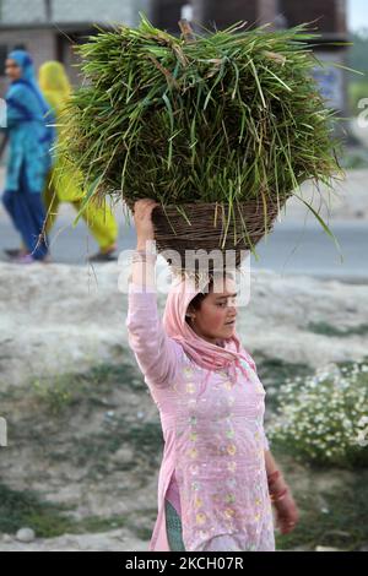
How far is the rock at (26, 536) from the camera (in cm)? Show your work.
Edge pixels: (15, 535), (35, 535)
Physical size ~ 9.0 cm
Size in pixels = 35 - 15 = 20 px
Focal length ~ 1940 px
Depth = focal length * physical size / size in pixels = 1940 * 9.0 / 20 = 873.0 cm
